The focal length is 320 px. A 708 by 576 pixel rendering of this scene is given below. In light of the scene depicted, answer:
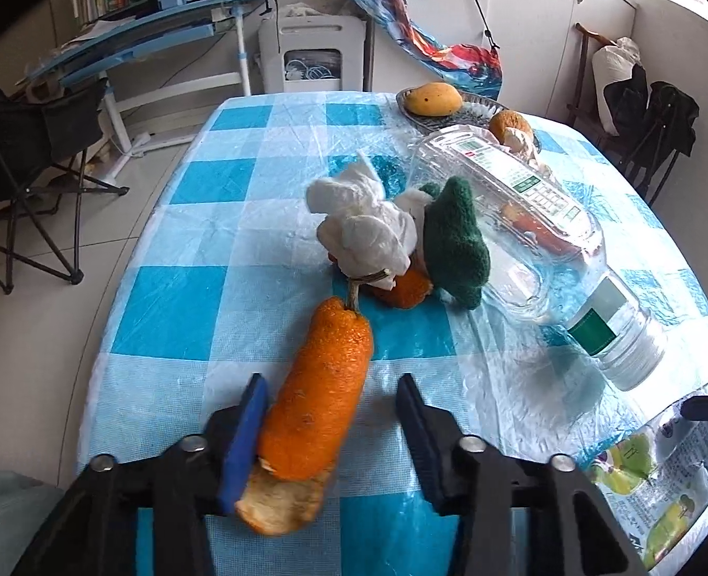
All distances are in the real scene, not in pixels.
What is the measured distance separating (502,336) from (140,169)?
4.427 ft

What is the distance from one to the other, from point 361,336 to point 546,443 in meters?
0.097

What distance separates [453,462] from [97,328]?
2.703 feet

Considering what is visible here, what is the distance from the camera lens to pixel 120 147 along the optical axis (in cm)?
101.9

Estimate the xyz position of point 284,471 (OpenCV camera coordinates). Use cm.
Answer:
(-2.1, 5.6, 8.6)

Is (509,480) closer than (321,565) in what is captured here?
Yes

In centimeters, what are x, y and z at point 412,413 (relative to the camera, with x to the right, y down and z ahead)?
(1.9, 3.9, 9.5)

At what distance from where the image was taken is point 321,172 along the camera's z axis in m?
0.219

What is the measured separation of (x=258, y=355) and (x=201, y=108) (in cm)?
144.4

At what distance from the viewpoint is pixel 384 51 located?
900mm

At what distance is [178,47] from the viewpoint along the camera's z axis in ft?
2.896

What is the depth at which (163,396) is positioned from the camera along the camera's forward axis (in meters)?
0.114

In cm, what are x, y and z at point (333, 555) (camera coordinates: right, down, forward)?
(-0.5, 9.3, 8.4)

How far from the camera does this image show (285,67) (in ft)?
3.035

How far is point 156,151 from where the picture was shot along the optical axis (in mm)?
1091

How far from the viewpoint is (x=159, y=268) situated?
0.157 meters

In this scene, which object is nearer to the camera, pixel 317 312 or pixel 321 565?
pixel 321 565

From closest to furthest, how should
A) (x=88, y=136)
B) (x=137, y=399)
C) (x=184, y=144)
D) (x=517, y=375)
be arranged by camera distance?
(x=137, y=399), (x=517, y=375), (x=88, y=136), (x=184, y=144)

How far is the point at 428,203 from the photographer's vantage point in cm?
12.8

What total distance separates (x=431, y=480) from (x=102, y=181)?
1392mm

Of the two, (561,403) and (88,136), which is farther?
(88,136)

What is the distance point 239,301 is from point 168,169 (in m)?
1.150

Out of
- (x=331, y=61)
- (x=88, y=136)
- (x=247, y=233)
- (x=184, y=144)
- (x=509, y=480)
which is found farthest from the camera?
(x=184, y=144)
